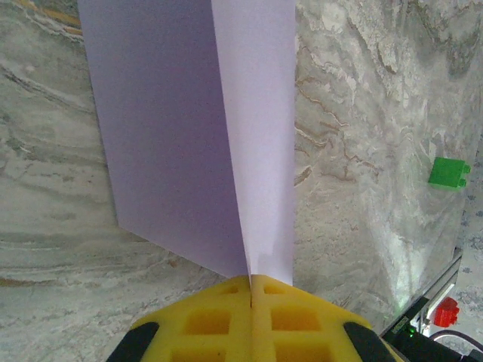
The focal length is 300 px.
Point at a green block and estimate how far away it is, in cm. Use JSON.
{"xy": [448, 172], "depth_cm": 32.7}
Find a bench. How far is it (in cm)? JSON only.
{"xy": [355, 113], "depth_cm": 20.0}
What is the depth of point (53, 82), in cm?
8.5
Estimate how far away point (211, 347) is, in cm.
5.8
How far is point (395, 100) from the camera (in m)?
0.237
